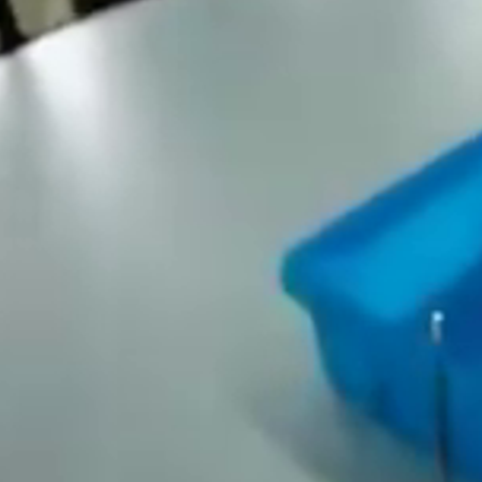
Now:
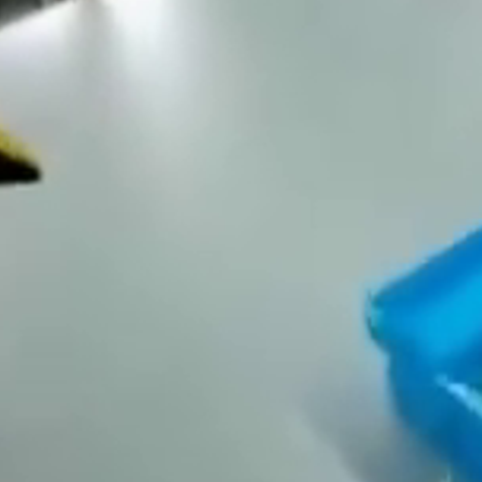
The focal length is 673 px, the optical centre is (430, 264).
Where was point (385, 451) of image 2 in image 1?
[324, 429]
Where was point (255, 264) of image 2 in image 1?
[181, 268]
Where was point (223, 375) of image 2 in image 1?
[152, 376]
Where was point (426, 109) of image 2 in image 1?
[348, 110]
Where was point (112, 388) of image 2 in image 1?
[39, 403]
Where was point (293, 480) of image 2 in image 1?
[229, 471]
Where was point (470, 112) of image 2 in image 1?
[392, 108]
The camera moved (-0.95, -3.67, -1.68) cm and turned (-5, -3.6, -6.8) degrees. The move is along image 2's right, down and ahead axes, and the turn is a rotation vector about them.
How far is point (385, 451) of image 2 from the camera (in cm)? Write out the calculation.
In image 1: (324, 429)
Lens distortion: too large to triangulate
Depth ≈ 24.3 cm
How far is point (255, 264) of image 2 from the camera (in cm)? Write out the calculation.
In image 1: (181, 268)
Lens distortion: too large to triangulate
Depth ≈ 31.6 cm
